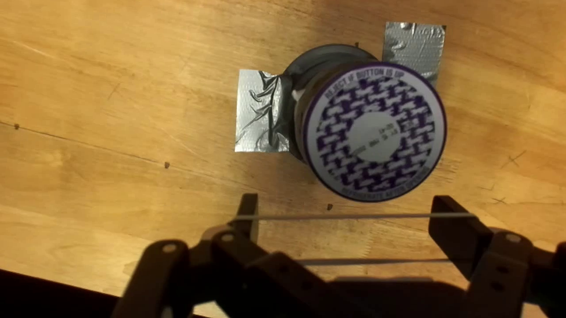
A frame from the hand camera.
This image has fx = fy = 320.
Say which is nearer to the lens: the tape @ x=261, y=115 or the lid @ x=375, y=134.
The lid
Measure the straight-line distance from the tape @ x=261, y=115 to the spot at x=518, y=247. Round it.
20 cm
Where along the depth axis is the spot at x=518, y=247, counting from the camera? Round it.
11 cm
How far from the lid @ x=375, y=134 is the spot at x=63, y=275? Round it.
33 cm
